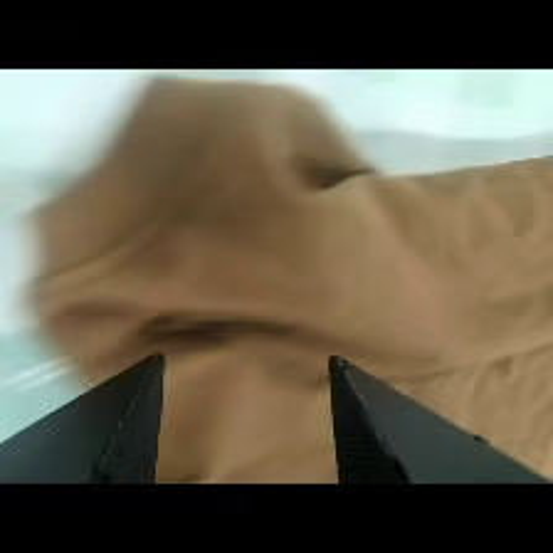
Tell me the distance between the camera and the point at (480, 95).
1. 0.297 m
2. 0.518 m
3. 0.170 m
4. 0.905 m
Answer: 1
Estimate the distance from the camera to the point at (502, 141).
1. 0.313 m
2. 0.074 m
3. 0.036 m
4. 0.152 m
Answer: 1
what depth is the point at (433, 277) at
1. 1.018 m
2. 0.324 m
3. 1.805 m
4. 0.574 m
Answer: 2
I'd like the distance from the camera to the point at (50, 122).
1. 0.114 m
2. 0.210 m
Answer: 2
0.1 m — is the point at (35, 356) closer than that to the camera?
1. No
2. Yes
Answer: 1
